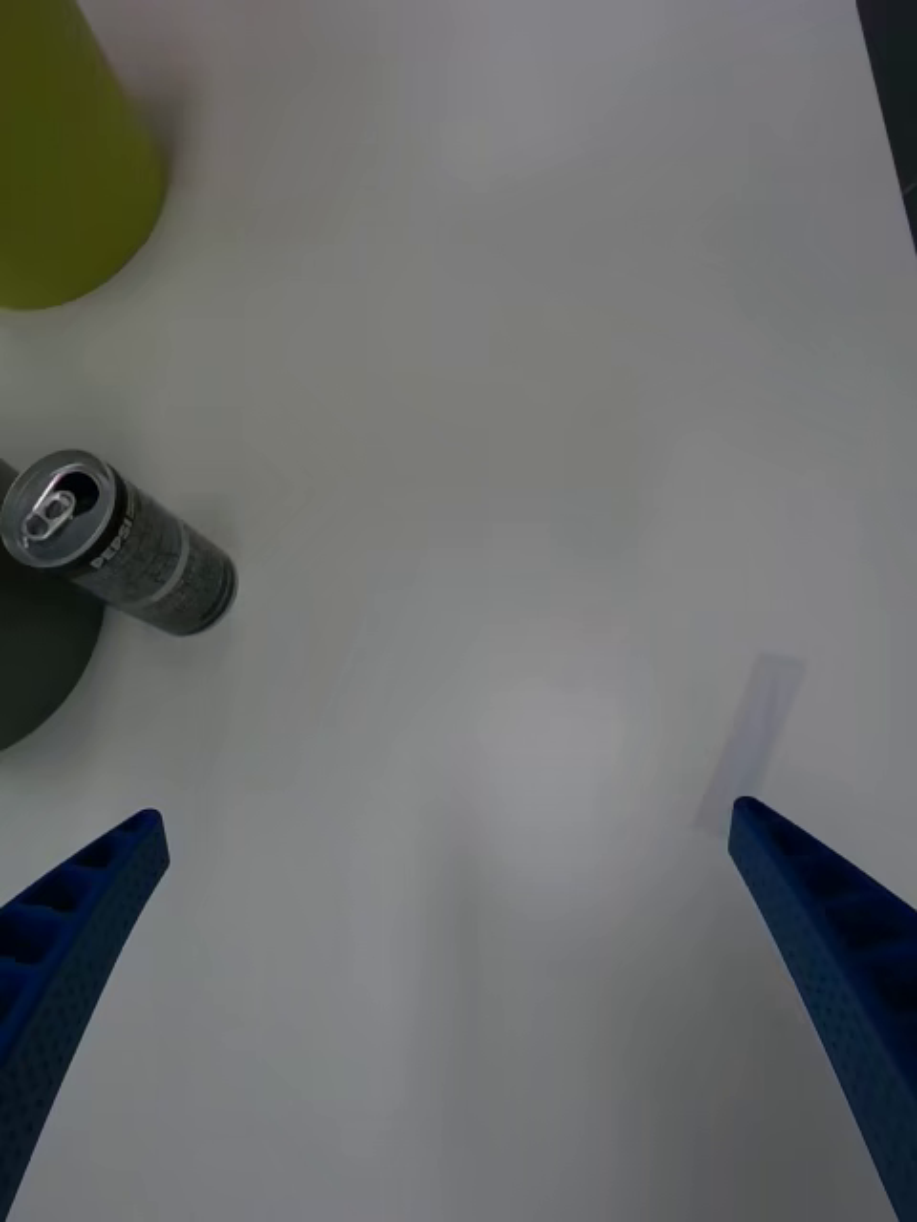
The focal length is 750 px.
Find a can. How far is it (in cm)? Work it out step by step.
Location: (85, 520)
Edges: (96, 596), (145, 493)
Size in the image = sqrt((145 - 96)**2 + (596 - 493)**2) = 114 px
Physical size ~ 5.0 cm
Depth = focal length * physical size / size in the image = 750 * 5.0 / 114 = 32.9 cm
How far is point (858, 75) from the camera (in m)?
0.403
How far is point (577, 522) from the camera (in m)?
0.363
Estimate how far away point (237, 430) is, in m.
0.422
